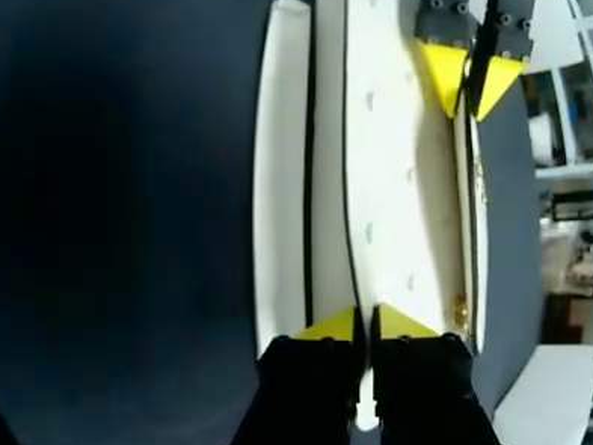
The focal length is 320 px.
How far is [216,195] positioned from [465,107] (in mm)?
127

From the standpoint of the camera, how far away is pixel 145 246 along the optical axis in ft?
0.36

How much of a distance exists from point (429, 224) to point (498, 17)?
0.363ft

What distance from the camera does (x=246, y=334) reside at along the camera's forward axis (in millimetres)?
136

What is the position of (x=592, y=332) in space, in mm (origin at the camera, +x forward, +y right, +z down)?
(2361, 3273, 1465)

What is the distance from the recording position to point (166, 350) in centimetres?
11.4

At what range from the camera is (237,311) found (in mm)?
134

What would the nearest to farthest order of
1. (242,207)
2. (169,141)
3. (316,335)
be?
1. (316,335)
2. (169,141)
3. (242,207)

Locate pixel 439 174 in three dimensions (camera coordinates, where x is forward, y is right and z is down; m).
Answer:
(0.143, 0.069, -0.023)

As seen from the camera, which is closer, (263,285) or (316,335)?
(316,335)

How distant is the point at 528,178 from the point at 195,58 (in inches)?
21.88

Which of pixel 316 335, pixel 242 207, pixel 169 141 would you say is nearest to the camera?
pixel 316 335

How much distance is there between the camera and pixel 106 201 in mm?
102

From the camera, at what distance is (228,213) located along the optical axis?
0.435 ft

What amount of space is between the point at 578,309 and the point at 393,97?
13.740 feet

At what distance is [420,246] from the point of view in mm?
130

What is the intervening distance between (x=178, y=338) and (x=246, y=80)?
0.374 feet

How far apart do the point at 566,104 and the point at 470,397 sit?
266.7cm

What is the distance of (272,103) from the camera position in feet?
0.46

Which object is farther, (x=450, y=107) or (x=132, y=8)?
(x=450, y=107)

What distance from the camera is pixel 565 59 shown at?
375mm

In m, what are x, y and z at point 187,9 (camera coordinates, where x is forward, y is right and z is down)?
(0.115, -0.054, -0.091)

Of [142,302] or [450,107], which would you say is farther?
[450,107]
